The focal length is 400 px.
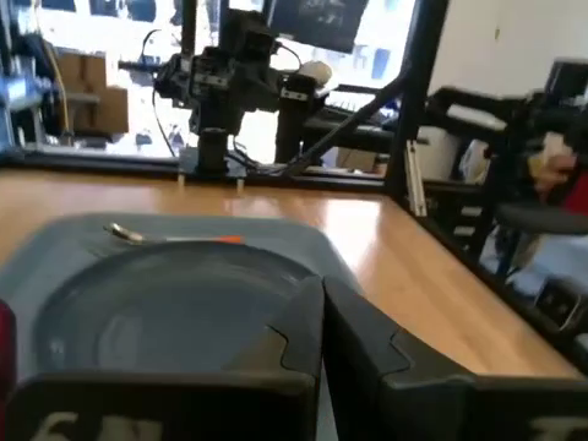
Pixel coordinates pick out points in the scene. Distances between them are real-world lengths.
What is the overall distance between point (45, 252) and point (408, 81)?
0.655m

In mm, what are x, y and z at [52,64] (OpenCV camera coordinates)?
(-1534, -990, 2455)

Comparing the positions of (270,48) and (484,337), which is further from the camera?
(270,48)

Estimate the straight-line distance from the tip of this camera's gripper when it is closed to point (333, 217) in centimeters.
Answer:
57.2

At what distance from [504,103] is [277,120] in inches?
23.81

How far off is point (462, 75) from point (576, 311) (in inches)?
108.27

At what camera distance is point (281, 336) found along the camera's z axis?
0.227ft

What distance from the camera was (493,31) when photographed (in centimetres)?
268.7

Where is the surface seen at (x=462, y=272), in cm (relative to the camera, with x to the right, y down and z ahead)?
(22.9, 7.1, 54.5)

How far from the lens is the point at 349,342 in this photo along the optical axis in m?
0.074

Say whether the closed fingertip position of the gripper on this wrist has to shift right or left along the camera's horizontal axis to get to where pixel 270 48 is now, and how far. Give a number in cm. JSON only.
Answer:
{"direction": "left", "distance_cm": 4.3}

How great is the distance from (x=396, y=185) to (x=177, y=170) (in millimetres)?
438

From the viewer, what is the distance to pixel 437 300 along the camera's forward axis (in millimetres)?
465

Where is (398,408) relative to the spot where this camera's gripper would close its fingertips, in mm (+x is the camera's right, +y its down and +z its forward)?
(7, 5, -57)

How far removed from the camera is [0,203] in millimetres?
557

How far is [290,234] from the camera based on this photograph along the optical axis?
20.98 inches

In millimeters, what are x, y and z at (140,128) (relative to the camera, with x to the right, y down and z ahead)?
(-1189, -714, 3026)

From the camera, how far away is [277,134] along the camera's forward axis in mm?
1198

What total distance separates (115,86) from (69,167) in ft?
8.232

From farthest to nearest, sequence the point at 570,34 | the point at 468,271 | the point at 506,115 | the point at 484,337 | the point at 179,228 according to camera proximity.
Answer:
the point at 570,34 → the point at 506,115 → the point at 468,271 → the point at 179,228 → the point at 484,337

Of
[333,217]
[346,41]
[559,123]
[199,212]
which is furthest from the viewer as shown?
[346,41]

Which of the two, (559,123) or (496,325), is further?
(559,123)

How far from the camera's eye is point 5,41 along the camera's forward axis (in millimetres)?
2752

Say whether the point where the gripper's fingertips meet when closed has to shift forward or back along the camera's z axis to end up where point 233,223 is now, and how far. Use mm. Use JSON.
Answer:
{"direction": "forward", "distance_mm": 411}

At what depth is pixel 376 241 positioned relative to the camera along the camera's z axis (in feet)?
1.972

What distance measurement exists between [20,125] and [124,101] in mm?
860

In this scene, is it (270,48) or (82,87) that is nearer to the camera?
(270,48)
